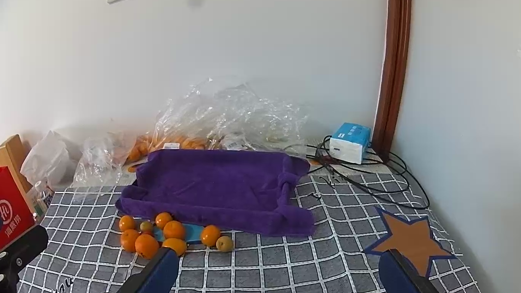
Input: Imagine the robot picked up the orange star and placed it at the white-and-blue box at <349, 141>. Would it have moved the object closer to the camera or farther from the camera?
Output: Farther.
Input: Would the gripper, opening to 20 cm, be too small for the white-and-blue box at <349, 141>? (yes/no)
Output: No.
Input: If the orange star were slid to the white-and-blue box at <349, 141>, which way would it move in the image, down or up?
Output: Up.
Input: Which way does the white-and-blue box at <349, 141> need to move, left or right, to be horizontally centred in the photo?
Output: Left.
